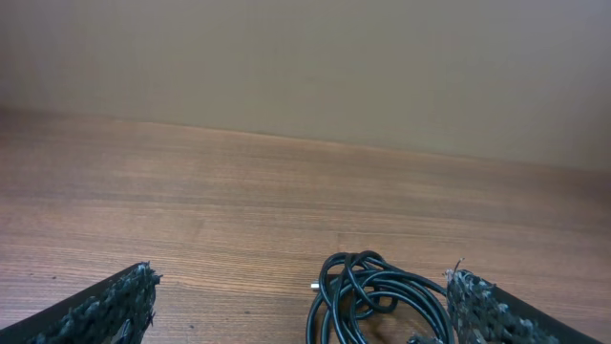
Operator: Looking at this photo, what's the depth of the plain beige wall @ x=305, y=67? Give it in mm. Roughly is fine.
Robot: 567 mm
Operator: closer to camera: pixel x=504, y=257 or pixel x=171, y=272?
Robot: pixel x=171, y=272
Operator: how far is it the plain beige wall @ x=305, y=67 to pixel x=50, y=108
Give it in mm. Roughly is fine.
Robot: 501 mm
Operator: Pixel x=587, y=195: more than 1000 mm from the lens or not?
Robot: no
